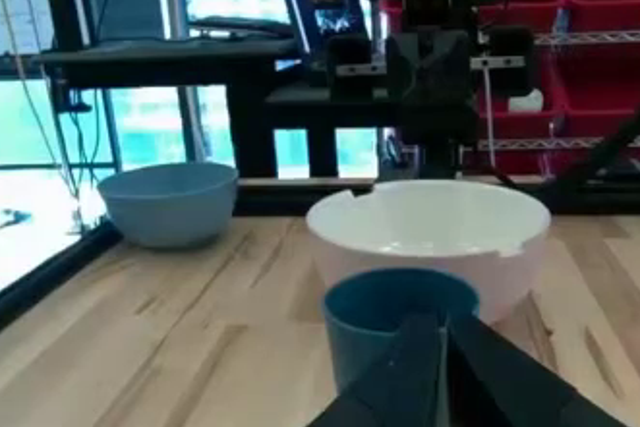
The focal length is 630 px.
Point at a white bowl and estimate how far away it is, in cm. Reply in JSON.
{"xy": [463, 227], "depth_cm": 54.1}
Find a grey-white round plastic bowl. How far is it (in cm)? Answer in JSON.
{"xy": [171, 198], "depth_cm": 62.9}
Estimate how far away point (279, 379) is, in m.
0.44
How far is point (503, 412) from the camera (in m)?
0.07
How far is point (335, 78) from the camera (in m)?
0.59
